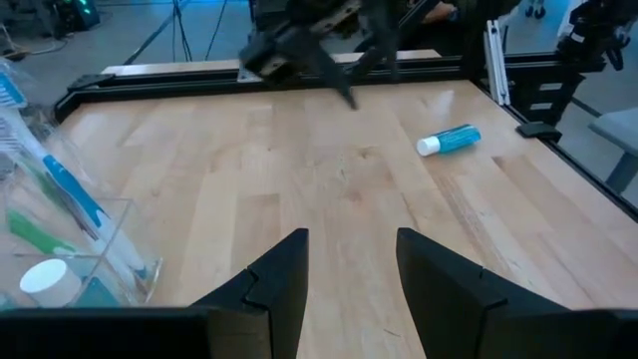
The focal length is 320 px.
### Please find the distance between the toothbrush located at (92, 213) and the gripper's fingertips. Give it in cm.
22.0 centimeters

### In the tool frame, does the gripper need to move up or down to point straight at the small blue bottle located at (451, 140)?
down

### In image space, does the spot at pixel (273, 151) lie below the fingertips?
no

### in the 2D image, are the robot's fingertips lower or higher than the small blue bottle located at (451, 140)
lower

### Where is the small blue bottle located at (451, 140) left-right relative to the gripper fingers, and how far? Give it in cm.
right by 15.8 centimeters

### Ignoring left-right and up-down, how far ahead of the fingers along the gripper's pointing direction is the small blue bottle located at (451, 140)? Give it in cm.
32.1 centimeters

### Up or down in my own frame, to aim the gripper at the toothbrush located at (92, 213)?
down

